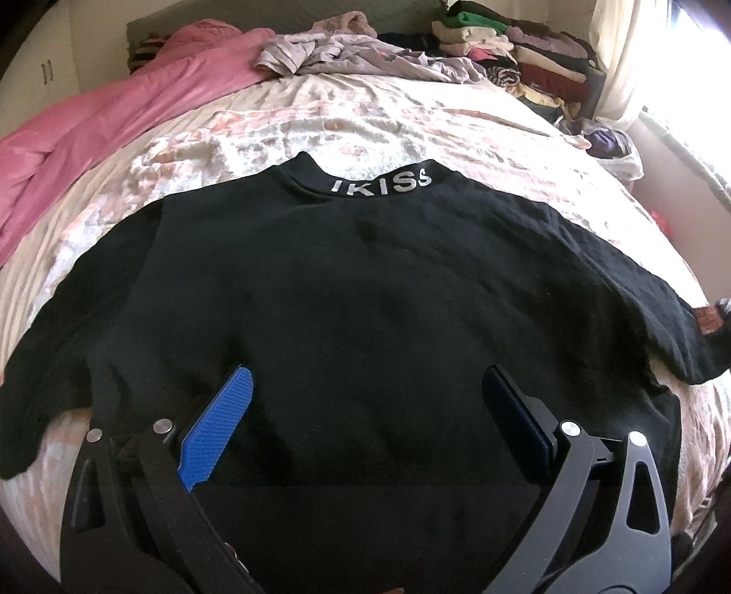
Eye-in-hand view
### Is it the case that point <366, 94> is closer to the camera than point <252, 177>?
No.

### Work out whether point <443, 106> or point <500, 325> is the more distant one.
point <443, 106>

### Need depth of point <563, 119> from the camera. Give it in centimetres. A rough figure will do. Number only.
104

